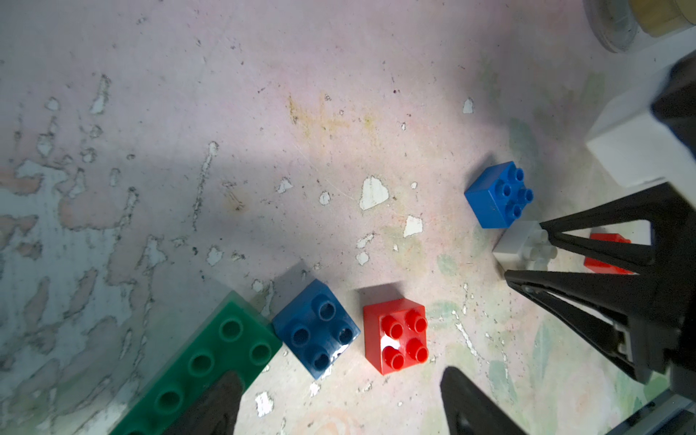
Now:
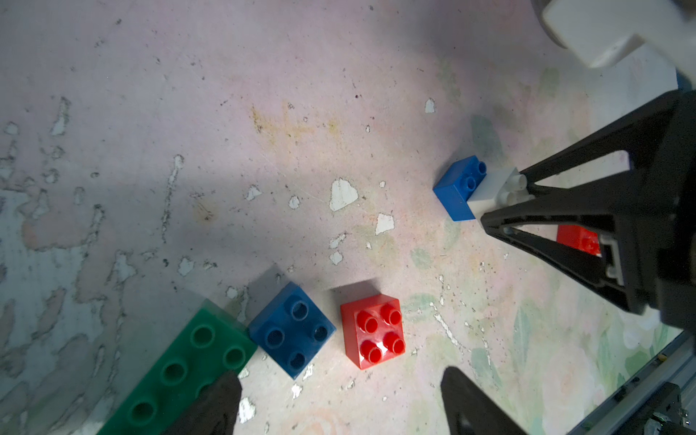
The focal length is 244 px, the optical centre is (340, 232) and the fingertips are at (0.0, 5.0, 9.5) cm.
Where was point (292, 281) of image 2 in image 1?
[317, 279]
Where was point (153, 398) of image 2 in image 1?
[180, 388]
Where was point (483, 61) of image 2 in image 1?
[527, 61]
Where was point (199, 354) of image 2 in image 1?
[226, 348]
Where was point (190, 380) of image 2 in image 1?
[215, 373]
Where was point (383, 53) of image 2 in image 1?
[425, 47]
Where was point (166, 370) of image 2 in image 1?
[194, 361]
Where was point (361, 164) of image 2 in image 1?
[394, 162]
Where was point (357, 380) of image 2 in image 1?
[374, 383]
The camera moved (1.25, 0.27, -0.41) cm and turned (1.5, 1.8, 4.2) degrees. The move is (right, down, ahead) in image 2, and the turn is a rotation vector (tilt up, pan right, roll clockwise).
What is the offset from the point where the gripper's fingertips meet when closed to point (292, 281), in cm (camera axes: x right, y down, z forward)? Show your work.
Same point in image 1: (317, 279)
Lens distortion: small
With the camera's turn undone = (317, 279) rotated by (-1.5, -1.8, -4.2) degrees = (313, 288)
Disparity in x = 313 - 292 = 21 px
Pixels from centre = 313 - 340 = -27 px
Depth = (focal length × move right - pixels from centre × move ahead) / disparity = (244 × 1.25 - (-27) × (-0.41)) / 21 = (305 - 11.07) / 21 = 293.93 / 21 = 14.0 cm
Right of the camera ≈ -2.7 cm
Down from the camera ≈ 2.6 cm
Offset = (right, down, depth) - fingertips = (-2.7, 2.6, 14.0) - (0.0, 5.0, 9.5) = (-2.7, -2.4, 4.5) cm
Between the fingers? no
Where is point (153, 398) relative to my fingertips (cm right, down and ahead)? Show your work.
Same point in image 1: (180, 388)
Lens distortion: small
With the camera's turn undone = (180, 388) rotated by (-1.5, -1.8, -4.2) degrees = (178, 413)
Disparity in x = 178 - 153 = 25 px
Pixels from centre = 178 - 340 = -162 px
Depth = (focal length × move right - pixels from centre × move ahead) / disparity = (244 × 1.25 - (-162) × (-0.41)) / 25 = (305 - 66.42) / 25 = 238.58 / 25 = 9.5 cm
Right of the camera ≈ -7.3 cm
Down from the camera ≈ 6.1 cm
Offset = (right, down, depth) - fingertips = (-7.3, 6.1, 9.5) - (0.0, 5.0, 9.5) = (-7.3, 1.1, 0.0) cm
Between the fingers? no
